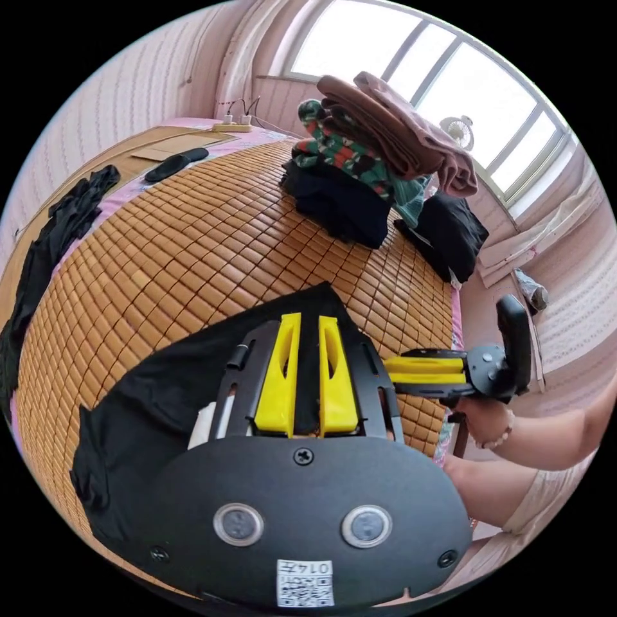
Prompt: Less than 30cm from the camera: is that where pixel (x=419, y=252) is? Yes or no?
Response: No.

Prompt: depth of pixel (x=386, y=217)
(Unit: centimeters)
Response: The camera sees pixel (x=386, y=217) at a depth of 42.8cm.

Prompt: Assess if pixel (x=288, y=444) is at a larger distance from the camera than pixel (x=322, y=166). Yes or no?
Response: No.

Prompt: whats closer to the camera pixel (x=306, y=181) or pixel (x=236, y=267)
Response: When pixel (x=306, y=181) and pixel (x=236, y=267) are compared by distance to the camera, the closer is pixel (x=236, y=267).

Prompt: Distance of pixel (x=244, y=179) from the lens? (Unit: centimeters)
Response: The range from the camera to pixel (x=244, y=179) is 43.7cm.

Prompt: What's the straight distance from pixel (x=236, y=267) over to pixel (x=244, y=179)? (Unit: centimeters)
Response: A string stretched from pixel (x=236, y=267) to pixel (x=244, y=179) would measure 35.1cm.

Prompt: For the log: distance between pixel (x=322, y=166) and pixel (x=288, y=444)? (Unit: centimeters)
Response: The vector from pixel (x=322, y=166) to pixel (x=288, y=444) has a length of 52.5cm.

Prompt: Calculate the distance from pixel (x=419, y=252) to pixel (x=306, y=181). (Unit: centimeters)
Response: The Euclidean distance from pixel (x=419, y=252) to pixel (x=306, y=181) measures 43.6cm.

